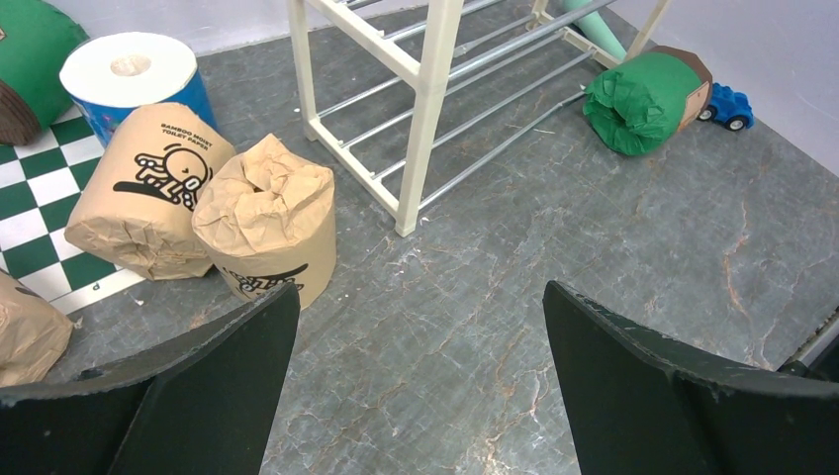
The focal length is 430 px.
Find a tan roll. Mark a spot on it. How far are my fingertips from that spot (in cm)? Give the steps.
Where the fingertips would meet: at (420, 292), depth ≈ 14.9 cm
Tan roll: at (167, 152), depth ≈ 34.7 cm
Ahead = object depth - fingertip depth = 34.7 - 14.9 = 19.8 cm
Right of the fingertips ≈ -20.9 cm
Down from the fingertips ≈ -8.9 cm
Straight-line distance = √(ahead² + right² + down²) = √(19.8² + (-20.9)² + (-8.9)²) = 30.1 cm
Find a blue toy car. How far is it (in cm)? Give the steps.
Pixel: (726, 111)
Edge pixels: (724, 125), (735, 92)
Size in the image = √((735 - 724)² + (125 - 92)²) = 35 px
Physical size ≈ 5.1 cm
Distance = focal length · physical size / size in the image = 430 · 5.1 / 35 = 62.7 cm
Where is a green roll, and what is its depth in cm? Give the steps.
Pixel: (648, 96)
Edge pixels: (622, 63), (676, 132)
Size in the image = √((676 - 622)² + (132 - 63)²) = 88 px
Physical size ≈ 10.7 cm
Distance = focal length · physical size / size in the image = 430 · 10.7 / 88 = 52.3 cm
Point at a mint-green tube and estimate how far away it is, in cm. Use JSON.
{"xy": [593, 25], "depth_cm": 69.2}
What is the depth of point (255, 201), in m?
0.302
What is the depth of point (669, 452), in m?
0.074
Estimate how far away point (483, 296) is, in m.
0.435
